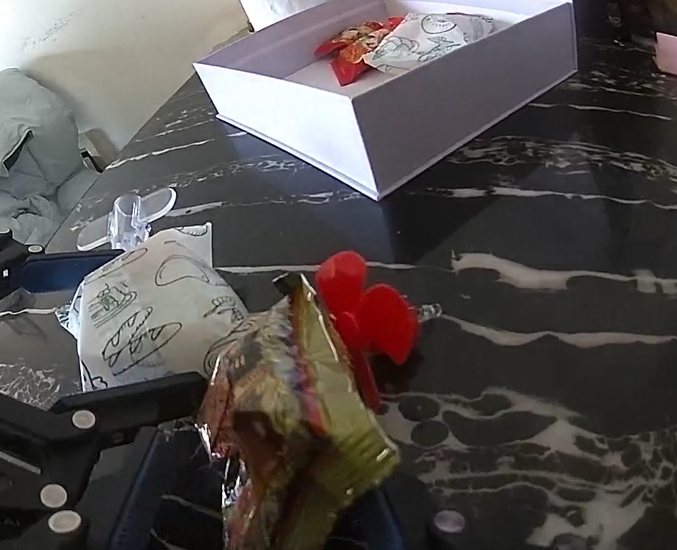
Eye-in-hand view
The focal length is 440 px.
the point at (428, 363) distance to camera = 15.8 centimeters
farthest of the point at (299, 478) and the point at (398, 123) = the point at (398, 123)
deeper object, the point at (74, 172) vs the point at (365, 319) = the point at (74, 172)
more distant of the point at (395, 11) / the point at (619, 416) = the point at (395, 11)
